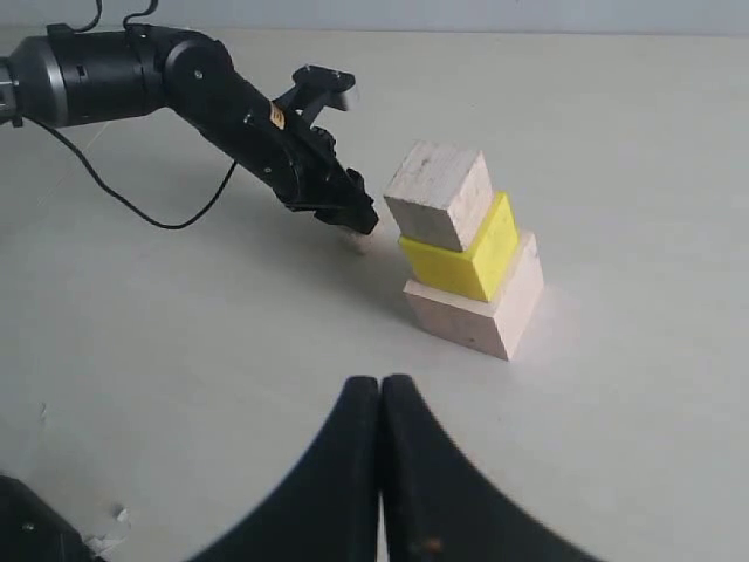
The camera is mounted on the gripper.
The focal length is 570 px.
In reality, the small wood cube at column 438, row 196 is 6.9cm wide.
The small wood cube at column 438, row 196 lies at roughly 35.8cm from the camera.
